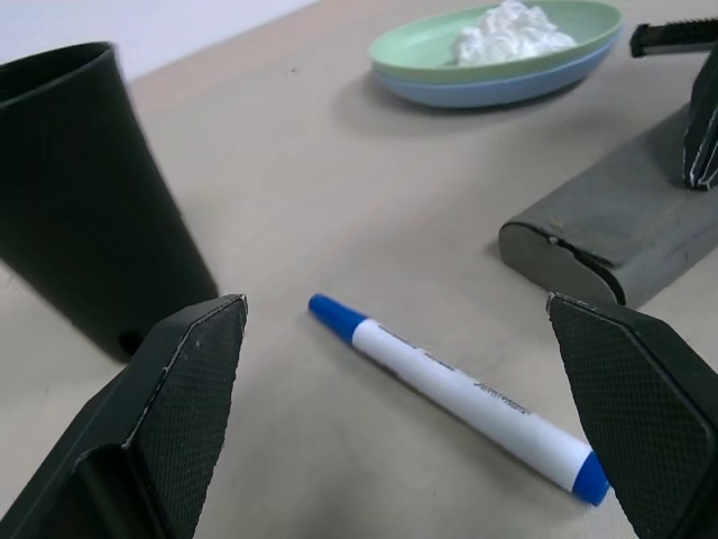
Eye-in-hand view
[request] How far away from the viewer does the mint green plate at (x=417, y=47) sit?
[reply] 15.4 inches
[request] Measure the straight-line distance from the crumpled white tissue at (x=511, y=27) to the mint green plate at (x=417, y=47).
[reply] 4.4 inches
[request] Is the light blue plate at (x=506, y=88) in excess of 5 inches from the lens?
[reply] Yes
